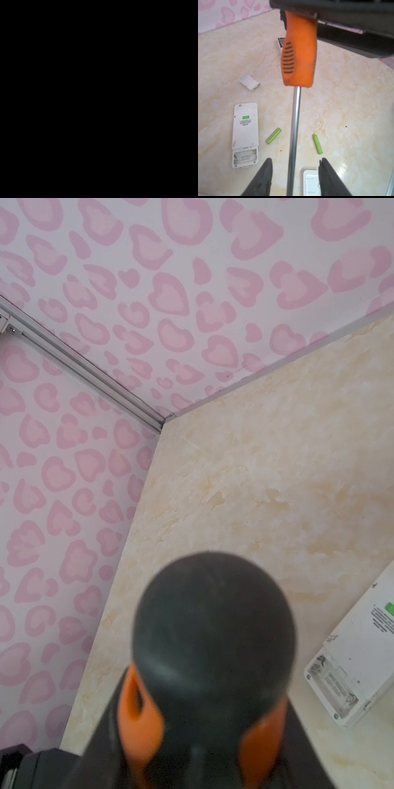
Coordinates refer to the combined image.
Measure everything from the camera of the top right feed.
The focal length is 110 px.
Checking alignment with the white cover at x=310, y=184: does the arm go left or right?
right
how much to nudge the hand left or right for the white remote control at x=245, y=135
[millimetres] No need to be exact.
left 111
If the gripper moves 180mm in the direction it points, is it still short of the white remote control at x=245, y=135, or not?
No
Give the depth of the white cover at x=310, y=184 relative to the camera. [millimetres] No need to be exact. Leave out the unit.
243
